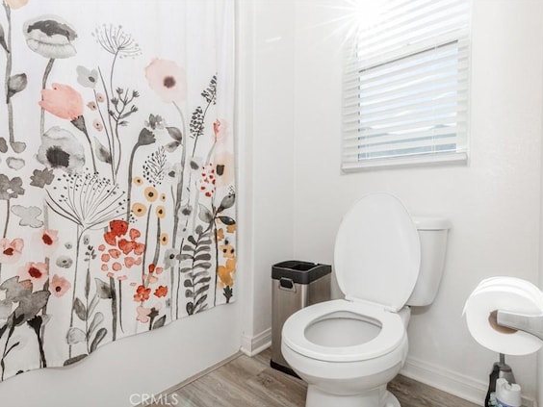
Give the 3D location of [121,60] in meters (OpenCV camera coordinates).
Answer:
(-0.58, -0.56, 1.21)

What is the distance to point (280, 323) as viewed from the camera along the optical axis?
5.23 ft

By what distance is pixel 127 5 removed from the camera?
1.22 meters

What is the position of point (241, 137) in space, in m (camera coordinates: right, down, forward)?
(-0.16, -0.36, 1.69)

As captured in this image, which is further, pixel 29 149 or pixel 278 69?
pixel 278 69

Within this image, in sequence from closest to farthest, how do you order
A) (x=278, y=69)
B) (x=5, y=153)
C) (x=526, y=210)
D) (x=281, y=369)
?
(x=5, y=153)
(x=526, y=210)
(x=281, y=369)
(x=278, y=69)

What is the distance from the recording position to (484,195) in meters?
1.27

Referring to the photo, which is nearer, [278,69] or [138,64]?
[138,64]

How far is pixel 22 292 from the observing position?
1.02 meters

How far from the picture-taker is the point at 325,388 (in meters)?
1.02

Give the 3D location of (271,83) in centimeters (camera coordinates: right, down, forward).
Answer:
(0, -70, 180)

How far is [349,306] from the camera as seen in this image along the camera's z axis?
1.31 m

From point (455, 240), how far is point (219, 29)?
1.50 meters

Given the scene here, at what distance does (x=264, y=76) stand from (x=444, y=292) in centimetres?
144

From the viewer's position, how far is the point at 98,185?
1176mm

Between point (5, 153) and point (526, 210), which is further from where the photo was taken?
point (526, 210)

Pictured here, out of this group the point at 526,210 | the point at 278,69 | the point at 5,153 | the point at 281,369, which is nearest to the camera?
the point at 5,153

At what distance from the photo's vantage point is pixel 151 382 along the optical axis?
136 centimetres

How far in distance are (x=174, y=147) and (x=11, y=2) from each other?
0.68 meters

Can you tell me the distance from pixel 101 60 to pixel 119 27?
159mm

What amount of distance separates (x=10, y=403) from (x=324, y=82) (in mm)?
1957

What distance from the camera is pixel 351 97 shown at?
1.70m

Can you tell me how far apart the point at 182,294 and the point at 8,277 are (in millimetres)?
646
